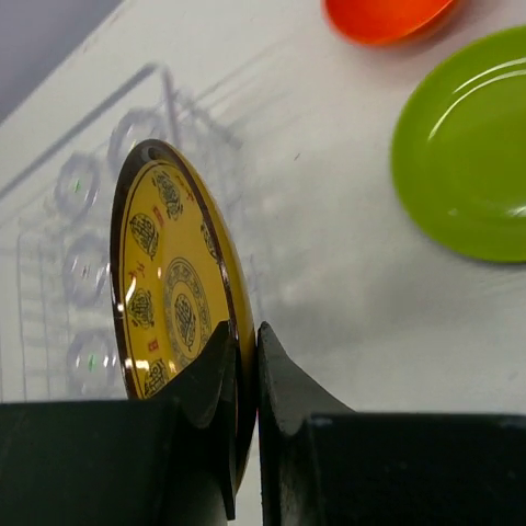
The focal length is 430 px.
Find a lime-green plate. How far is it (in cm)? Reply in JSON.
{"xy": [493, 141], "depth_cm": 28.6}
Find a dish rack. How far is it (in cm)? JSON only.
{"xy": [35, 243], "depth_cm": 66.8}
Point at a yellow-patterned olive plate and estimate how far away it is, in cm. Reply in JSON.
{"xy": [179, 285], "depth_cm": 18.8}
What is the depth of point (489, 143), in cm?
28.8
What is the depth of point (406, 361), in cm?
31.8
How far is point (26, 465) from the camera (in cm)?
3.1
